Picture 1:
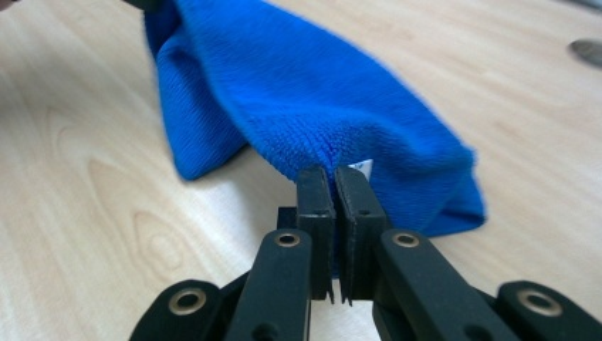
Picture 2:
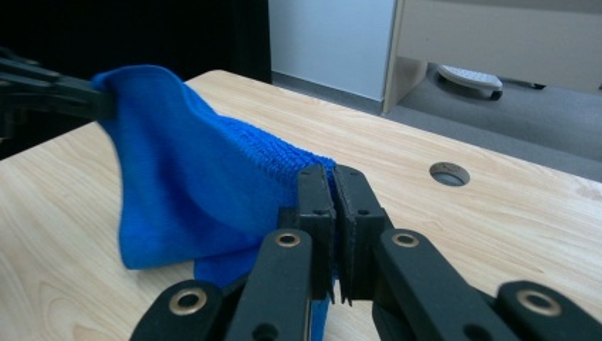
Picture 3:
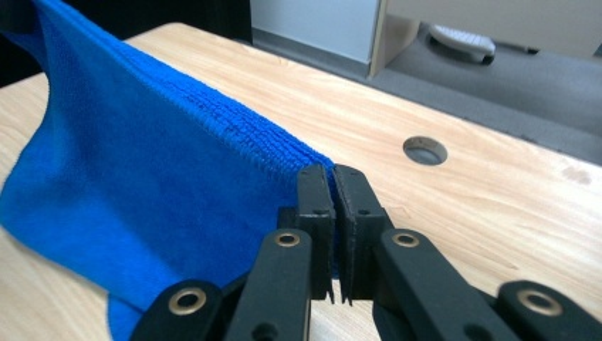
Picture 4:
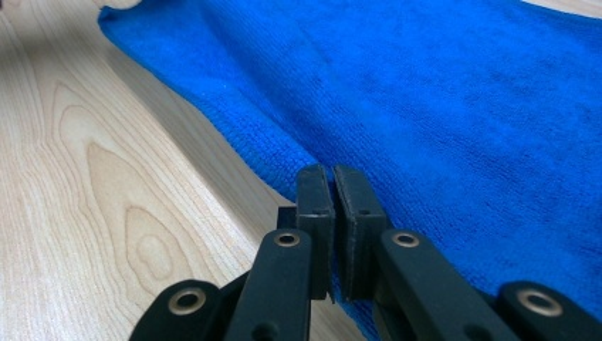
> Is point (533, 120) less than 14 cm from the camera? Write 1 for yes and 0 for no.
0
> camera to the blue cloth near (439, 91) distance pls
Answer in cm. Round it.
19 cm
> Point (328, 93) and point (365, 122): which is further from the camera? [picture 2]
point (328, 93)
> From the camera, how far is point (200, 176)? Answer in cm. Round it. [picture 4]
16 cm
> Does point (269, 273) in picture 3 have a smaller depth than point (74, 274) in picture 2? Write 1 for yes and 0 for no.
1
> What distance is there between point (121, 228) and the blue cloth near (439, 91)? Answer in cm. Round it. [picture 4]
19 cm
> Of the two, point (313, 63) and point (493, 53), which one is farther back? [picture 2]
point (313, 63)
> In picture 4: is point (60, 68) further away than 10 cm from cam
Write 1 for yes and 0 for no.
1
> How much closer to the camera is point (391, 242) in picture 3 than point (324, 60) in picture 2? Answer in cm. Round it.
164 cm
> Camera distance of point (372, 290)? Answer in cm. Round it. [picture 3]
8 cm
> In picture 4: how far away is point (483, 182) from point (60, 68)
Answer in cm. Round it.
29 cm
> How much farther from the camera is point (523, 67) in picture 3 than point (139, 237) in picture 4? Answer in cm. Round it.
148 cm
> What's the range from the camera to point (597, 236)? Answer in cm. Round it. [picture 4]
13 cm
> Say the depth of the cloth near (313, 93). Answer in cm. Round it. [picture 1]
16 cm
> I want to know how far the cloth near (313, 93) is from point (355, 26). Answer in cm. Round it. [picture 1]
18 cm
